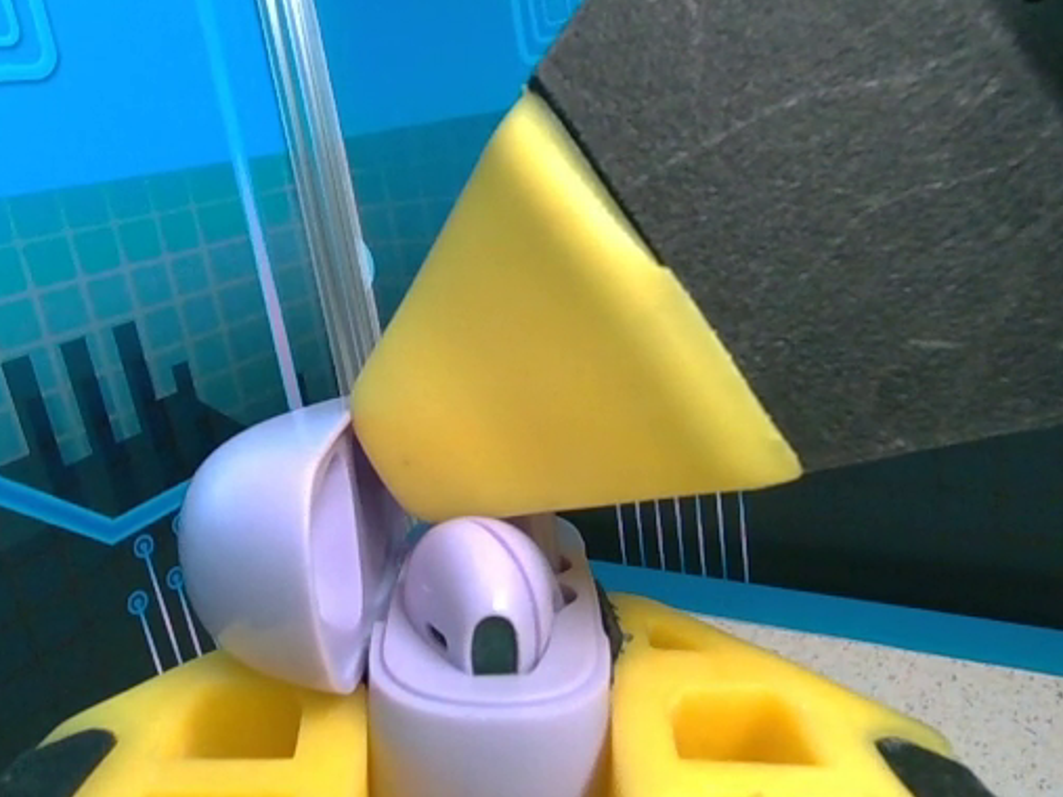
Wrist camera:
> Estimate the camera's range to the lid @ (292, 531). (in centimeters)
6.0 cm.
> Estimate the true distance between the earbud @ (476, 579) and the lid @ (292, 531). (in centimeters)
The distance is about 1.4 cm.
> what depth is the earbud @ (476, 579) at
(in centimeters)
It's roughly 6.2 cm from the lens.
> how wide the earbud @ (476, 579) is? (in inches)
Just about 0.5 in.
